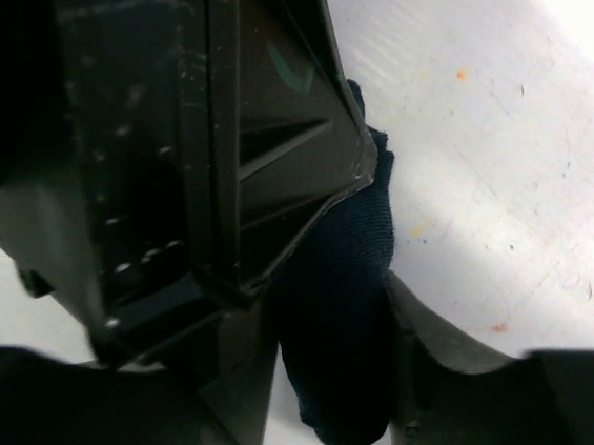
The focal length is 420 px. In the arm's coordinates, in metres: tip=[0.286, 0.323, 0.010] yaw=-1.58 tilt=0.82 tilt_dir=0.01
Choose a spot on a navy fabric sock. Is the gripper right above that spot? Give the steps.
Navy fabric sock: at (326, 301)
Spot straight below the gripper: (330, 279)
Offset right in the picture: about 0.001 m
Offset up in the picture: about -0.002 m
Picture right, in the arm's axes = (cos(yaw), sin(yaw)) = (cos(-1.58), sin(-1.58)) = (-0.009, -1.000)
Picture up, in the arm's axes = (-sin(yaw), cos(yaw)) = (1.000, -0.009)
Move = offset right * picture right + offset up * picture up = 0.001 * (-0.009, -1.000) + (-0.002) * (1.000, -0.009) = (-0.002, -0.001) m
Target = tip + move = (0.286, 0.323) + (-0.002, -0.001) = (0.284, 0.322) m
Length of the move = sqrt((-0.002)^2 + (-0.001)^2) = 0.002 m
Lined up (within 0.02 m)? 0.002 < 0.02, so yes
